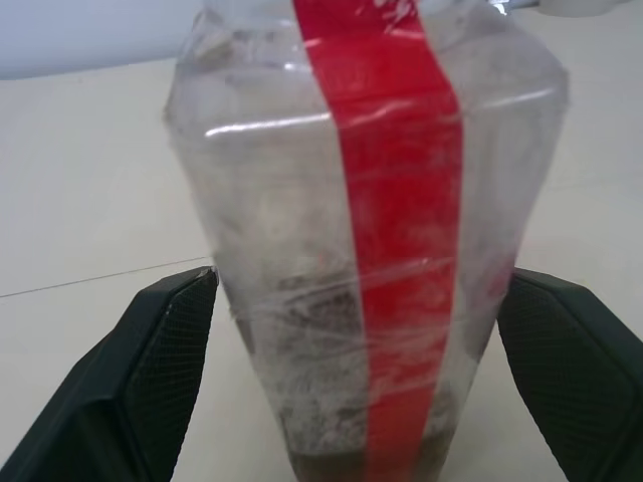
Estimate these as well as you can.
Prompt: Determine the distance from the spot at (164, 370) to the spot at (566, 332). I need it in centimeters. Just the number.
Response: 7.0

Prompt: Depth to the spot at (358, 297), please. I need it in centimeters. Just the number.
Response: 6.6

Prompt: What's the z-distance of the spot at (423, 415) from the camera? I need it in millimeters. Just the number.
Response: 85

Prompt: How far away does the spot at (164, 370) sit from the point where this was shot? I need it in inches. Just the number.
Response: 2.6

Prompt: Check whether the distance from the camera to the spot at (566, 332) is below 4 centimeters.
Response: no

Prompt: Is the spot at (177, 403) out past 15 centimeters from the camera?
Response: no

